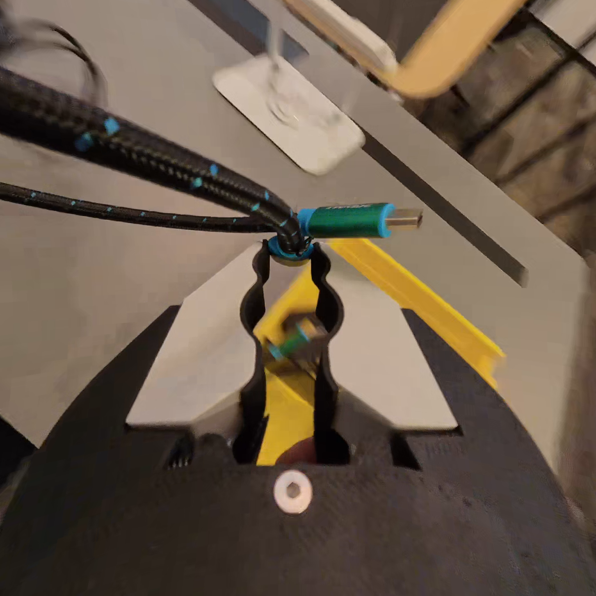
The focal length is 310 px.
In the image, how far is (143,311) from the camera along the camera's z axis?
0.33 meters

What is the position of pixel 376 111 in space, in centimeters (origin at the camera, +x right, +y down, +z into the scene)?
(15.1, -36.3, 58.3)

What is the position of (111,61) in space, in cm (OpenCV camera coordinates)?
(-26.7, -34.1, 41.9)

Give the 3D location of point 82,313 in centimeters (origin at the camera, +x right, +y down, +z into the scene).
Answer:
(-21.2, 1.3, 30.8)

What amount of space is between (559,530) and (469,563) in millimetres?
19

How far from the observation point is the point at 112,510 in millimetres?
49

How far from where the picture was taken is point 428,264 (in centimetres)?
49.1

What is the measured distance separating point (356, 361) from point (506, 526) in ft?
0.12

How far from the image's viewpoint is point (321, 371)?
0.258ft

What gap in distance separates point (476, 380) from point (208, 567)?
64mm

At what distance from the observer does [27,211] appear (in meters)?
0.32

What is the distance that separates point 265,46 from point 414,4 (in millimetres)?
318

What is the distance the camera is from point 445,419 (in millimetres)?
67

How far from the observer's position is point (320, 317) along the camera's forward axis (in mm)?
114

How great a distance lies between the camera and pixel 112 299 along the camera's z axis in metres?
0.32

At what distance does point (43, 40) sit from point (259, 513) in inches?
24.24

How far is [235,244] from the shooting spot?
390mm

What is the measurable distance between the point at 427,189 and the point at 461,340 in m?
0.32
